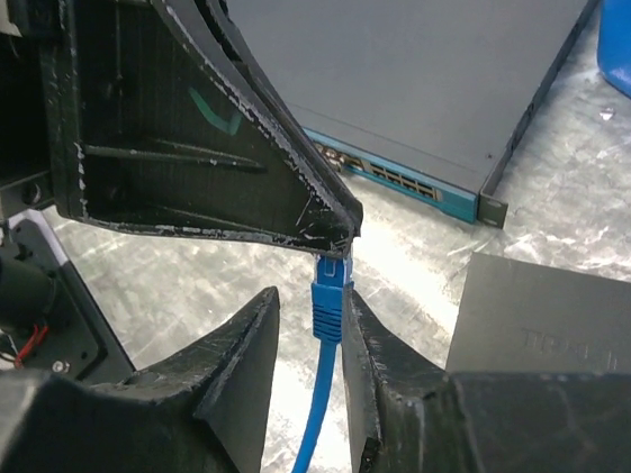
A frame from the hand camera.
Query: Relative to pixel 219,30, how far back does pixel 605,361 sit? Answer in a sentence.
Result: My estimate is 12 centimeters.
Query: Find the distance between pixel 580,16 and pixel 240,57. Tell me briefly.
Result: About 32 centimeters.
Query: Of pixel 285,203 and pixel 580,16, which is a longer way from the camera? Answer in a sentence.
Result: Pixel 580,16 is farther.
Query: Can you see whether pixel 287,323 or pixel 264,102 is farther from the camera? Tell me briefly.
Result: Pixel 287,323, by depth.
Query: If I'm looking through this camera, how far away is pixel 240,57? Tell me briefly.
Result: Somewhere near 13 centimeters.
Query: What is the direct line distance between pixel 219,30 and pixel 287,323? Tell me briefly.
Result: Estimated: 26 centimeters.
